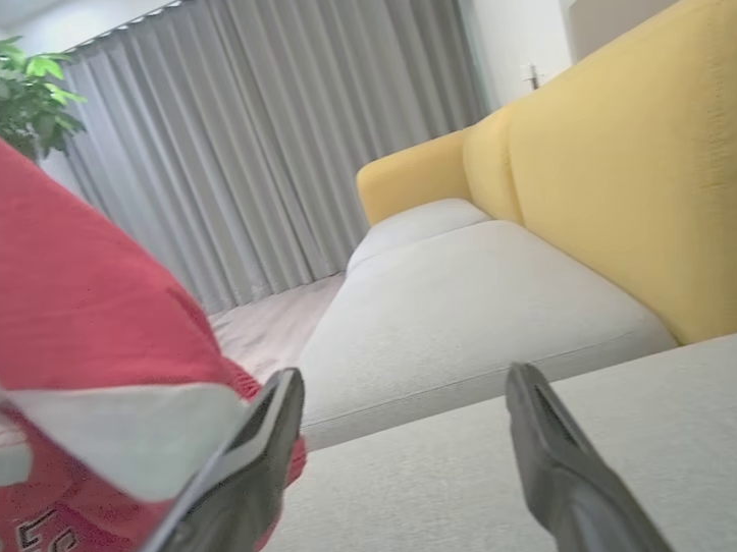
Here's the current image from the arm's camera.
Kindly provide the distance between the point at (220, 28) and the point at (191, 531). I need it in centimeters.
Straight line: 402.3 cm.

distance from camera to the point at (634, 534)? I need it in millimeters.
Close to 61 mm.

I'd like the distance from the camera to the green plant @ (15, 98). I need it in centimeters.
Roughly 294.3 cm from the viewpoint.

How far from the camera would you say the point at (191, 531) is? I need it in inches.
It's about 2.6 in away.

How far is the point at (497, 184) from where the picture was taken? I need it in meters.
About 1.748 m.

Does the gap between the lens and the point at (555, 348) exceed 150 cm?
No.

